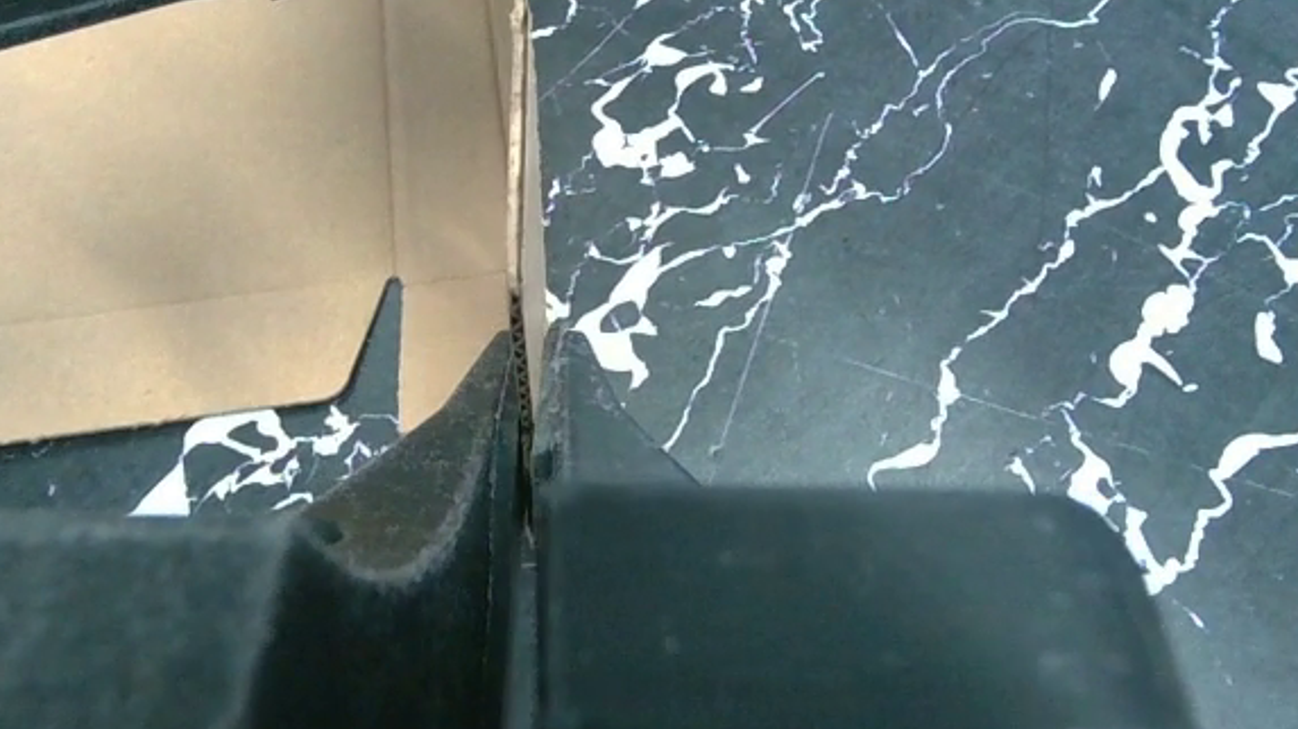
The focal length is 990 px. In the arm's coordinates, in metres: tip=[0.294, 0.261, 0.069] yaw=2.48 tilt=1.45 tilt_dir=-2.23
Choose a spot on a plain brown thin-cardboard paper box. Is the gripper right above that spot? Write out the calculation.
Plain brown thin-cardboard paper box: at (66, 236)
Where the gripper would land: (561, 473)
Gap right in the image ≈ -0.116 m
Gap up in the image ≈ 0.059 m
Image right, in the arm's axes = (cos(yaw), sin(yaw)) = (cos(2.48), sin(2.48)) = (-0.789, 0.614)
Image up, in the arm's axes = (-sin(yaw), cos(yaw)) = (-0.614, -0.789)
Move = gap right · image right + gap up · image up = -0.116 · (-0.789, 0.614) + 0.059 · (-0.614, -0.789) = (0.055, -0.118) m
New position = tip + move = (0.294, 0.261) + (0.055, -0.118) = (0.349, 0.143) m
Length of the move = √(0.055² + (-0.118)²) = 0.130 m
Lined up (within 0.02 m)? 0.130 ≥ 0.02, so no
